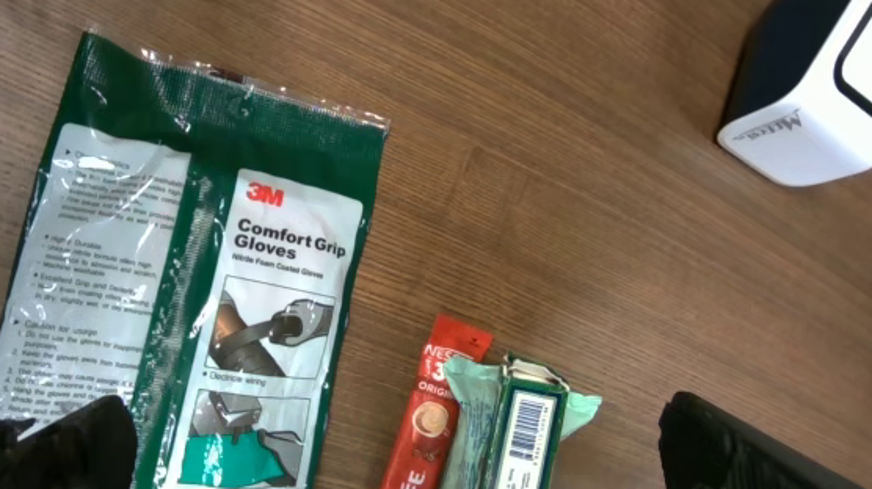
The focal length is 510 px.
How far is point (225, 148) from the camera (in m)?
0.226
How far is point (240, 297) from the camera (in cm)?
21.7
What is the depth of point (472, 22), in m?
0.281
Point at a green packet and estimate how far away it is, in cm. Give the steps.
Position in the image: (199, 212)
Edges: (17, 254), (341, 340)
Apparent size = √((341 - 17)² + (340 - 254)²) = 335 px
Real size ≈ 13.4 cm
Depth = focal length × real size / apparent size = 510 × 13.4 / 335 = 20.4 cm
